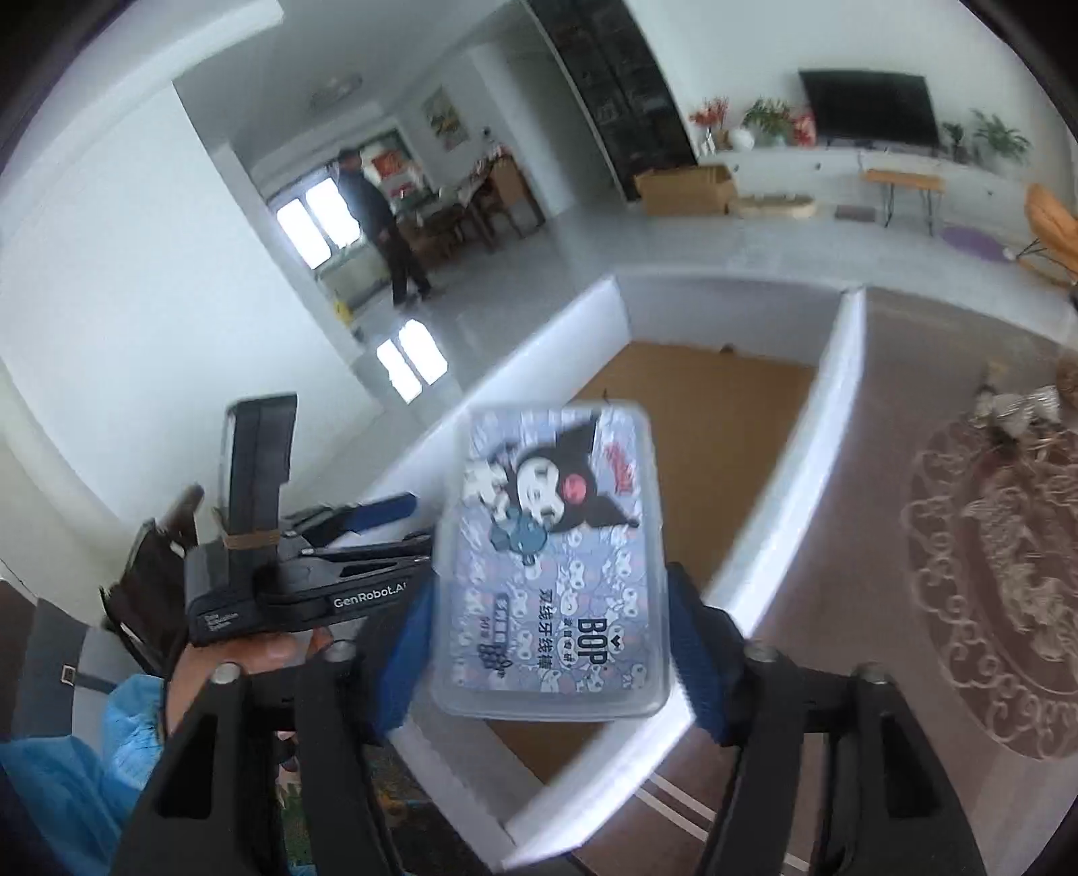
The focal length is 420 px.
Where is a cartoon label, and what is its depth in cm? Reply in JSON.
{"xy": [548, 604], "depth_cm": 9.8}
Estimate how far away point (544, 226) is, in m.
3.814
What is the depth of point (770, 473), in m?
0.309
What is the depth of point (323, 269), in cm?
358.5
